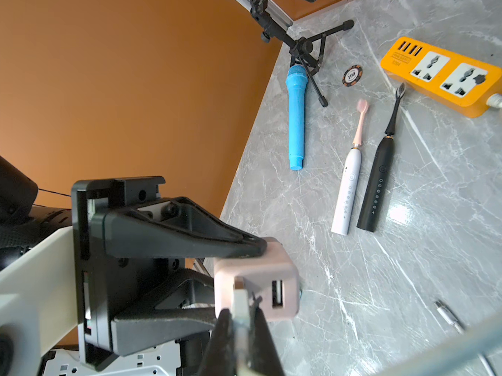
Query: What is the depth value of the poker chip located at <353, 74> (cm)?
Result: Depth: 47.7cm.
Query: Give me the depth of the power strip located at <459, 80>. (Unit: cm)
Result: 30.8cm, roughly.
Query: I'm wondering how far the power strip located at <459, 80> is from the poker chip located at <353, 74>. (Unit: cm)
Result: Around 19.4cm.
